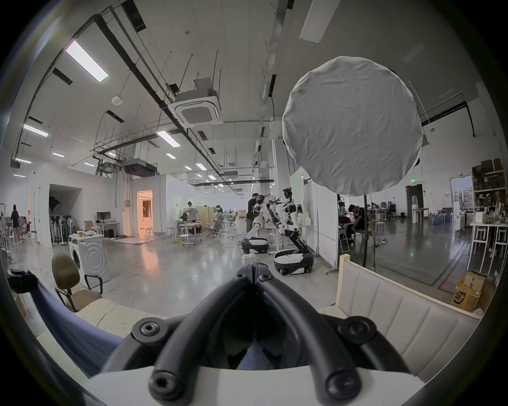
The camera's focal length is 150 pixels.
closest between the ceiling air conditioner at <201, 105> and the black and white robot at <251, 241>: the ceiling air conditioner
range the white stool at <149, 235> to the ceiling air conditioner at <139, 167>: 3.082 meters
